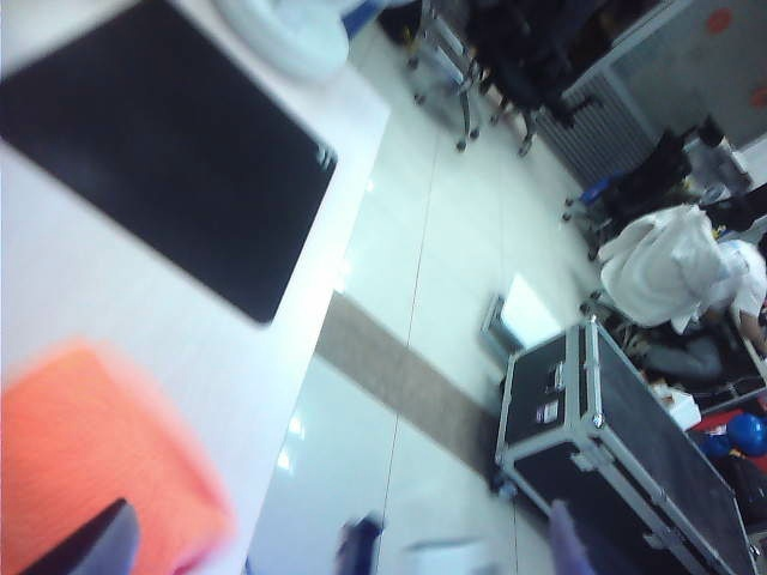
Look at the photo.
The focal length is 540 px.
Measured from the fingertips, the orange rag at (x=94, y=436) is 31 cm away.
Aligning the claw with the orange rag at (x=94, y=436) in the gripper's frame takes 18 cm left and 17 cm down.
